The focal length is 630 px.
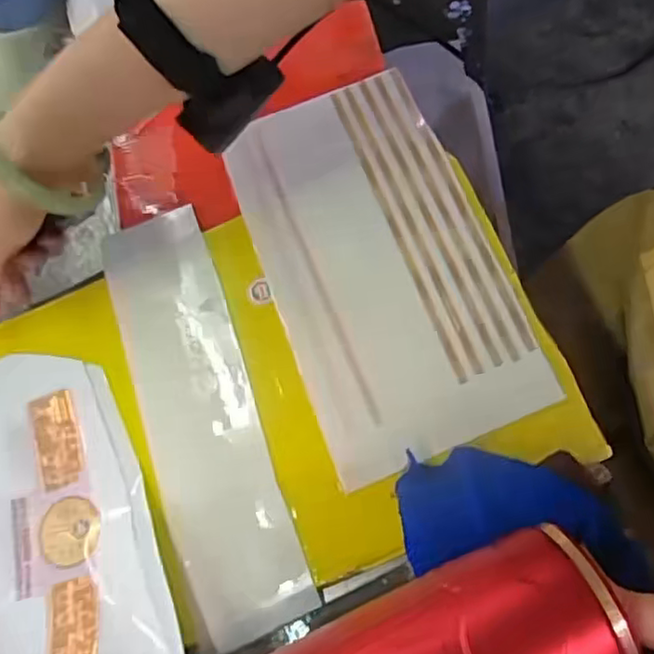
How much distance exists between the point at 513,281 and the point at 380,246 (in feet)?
0.301

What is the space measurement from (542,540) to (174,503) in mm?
228

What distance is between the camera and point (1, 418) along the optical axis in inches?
17.45

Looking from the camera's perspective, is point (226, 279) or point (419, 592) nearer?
point (419, 592)

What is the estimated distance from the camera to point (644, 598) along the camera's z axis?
0.265 m

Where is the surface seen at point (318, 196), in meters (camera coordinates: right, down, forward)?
(-0.004, -0.090, 0.431)

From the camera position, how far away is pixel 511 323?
15.21 inches

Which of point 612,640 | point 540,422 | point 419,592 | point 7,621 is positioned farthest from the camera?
point 7,621

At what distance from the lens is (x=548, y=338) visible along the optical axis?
1.233 feet

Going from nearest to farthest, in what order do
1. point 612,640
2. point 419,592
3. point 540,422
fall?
point 612,640 < point 419,592 < point 540,422

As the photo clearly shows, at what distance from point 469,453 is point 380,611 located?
0.107 m

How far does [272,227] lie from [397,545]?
21.8 cm

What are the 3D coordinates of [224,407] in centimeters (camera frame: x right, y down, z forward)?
(-6.5, 5.2, 42.4)

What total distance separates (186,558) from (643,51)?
3.903 feet

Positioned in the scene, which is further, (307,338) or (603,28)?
(603,28)

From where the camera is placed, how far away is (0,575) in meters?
0.411

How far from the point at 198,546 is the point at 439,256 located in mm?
234

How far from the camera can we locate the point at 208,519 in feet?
1.311

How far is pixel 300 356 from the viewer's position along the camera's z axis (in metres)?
0.423

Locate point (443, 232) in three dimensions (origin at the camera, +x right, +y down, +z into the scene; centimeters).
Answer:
(7.9, -6.4, 41.4)

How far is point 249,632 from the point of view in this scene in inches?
14.54

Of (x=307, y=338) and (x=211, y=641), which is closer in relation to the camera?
(x=211, y=641)

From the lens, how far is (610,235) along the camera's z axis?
1.632 feet
